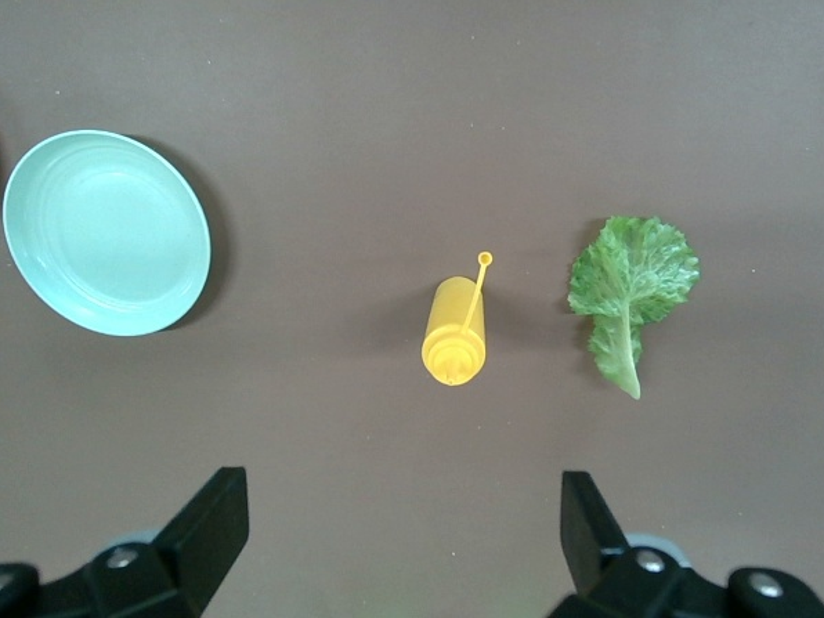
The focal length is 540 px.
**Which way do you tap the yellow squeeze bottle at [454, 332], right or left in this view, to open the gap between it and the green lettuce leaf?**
Left

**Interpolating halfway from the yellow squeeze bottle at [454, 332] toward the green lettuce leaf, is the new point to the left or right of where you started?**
Right

